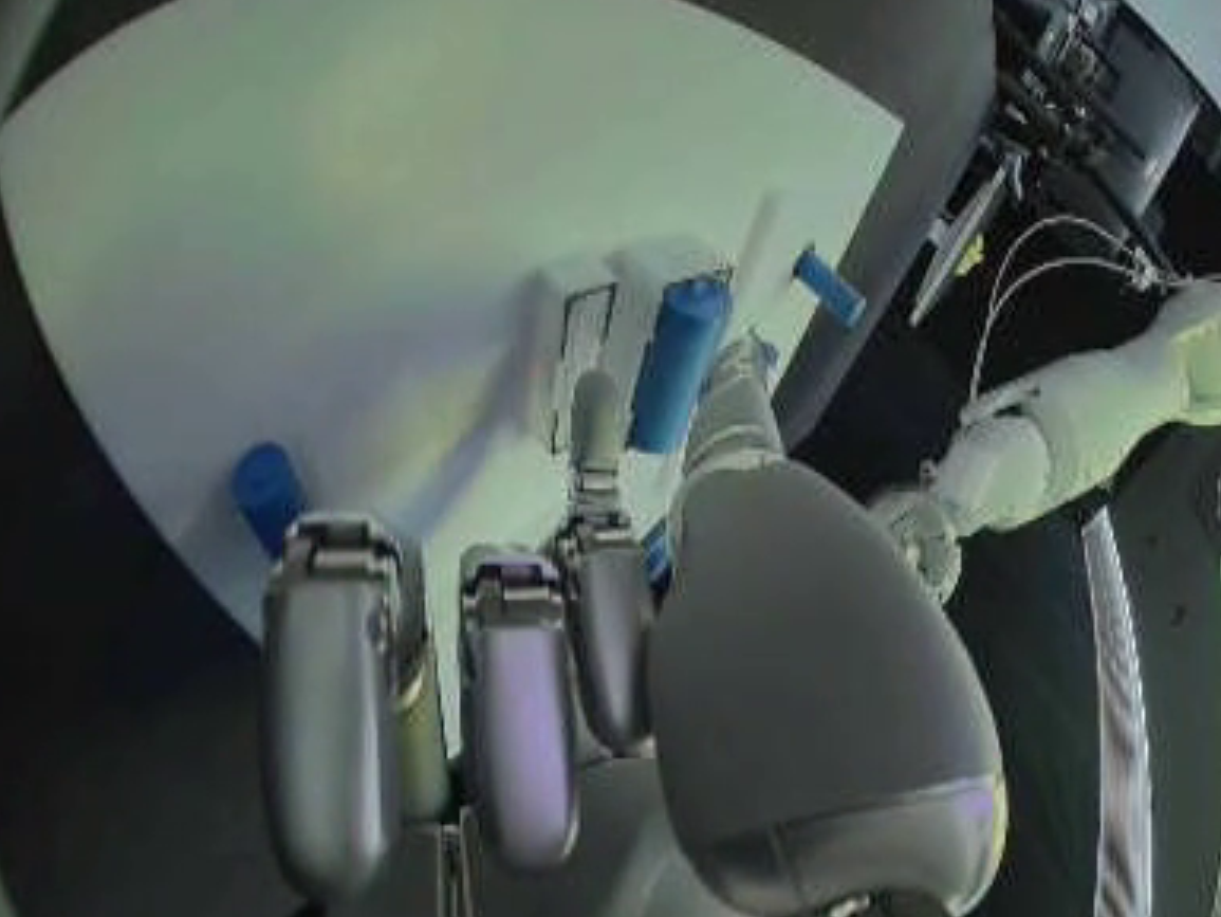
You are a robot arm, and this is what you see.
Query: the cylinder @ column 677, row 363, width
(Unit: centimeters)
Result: 2.1 cm
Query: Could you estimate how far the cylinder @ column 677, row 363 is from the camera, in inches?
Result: 5.7 in
